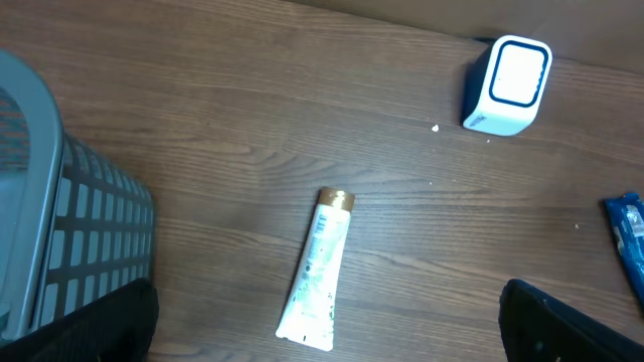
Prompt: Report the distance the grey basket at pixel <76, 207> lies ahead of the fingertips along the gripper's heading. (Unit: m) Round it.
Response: Approx. 0.14 m.

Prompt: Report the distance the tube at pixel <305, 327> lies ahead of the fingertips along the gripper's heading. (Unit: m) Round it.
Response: Approx. 0.23 m.

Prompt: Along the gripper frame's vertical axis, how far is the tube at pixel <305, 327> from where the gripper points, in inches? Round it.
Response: Shift 11 in down.

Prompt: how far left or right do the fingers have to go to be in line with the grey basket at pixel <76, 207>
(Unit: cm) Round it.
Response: From here, 18 cm to the left.

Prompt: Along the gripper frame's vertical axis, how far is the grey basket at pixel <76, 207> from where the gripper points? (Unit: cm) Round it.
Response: The gripper should go 5 cm down.

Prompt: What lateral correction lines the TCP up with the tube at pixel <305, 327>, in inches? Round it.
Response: Probably 1 in to the left.

